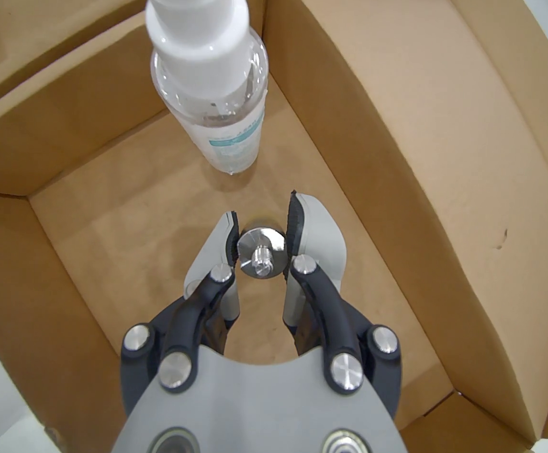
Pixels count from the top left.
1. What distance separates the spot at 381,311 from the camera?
roughly 17.8 cm
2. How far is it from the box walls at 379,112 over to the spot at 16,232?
roughly 22.5 cm
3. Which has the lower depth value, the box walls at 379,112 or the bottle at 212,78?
the bottle
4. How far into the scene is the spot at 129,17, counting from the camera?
roughly 9.3 cm
